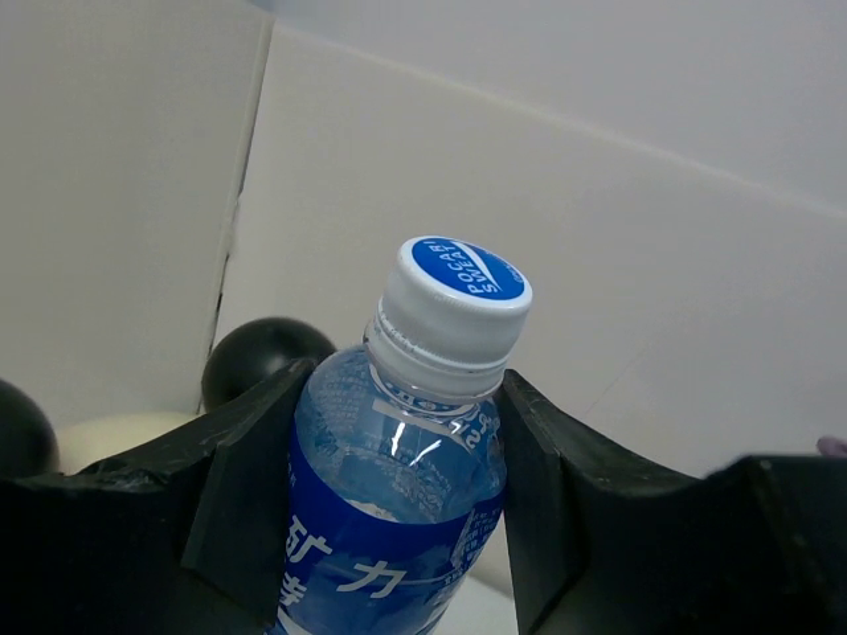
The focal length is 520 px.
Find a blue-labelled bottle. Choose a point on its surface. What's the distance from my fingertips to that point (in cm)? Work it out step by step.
Where the fingertips would meet: pixel (402, 380), depth ≈ 14.9 cm
Blue-labelled bottle: pixel (399, 468), depth ≈ 10.5 cm
Forward = object depth − fingertip depth = 10.5 − 14.9 = -4.4 cm
Right of the fingertips ≈ 0.1 cm
Down from the fingertips ≈ 1.3 cm
Distance = √(forward² + right² + down²) = √((-4.4)² + 0.1² + 1.3²) = 4.6 cm
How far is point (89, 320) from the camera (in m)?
0.53
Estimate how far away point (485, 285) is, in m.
0.11
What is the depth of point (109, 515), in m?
0.05
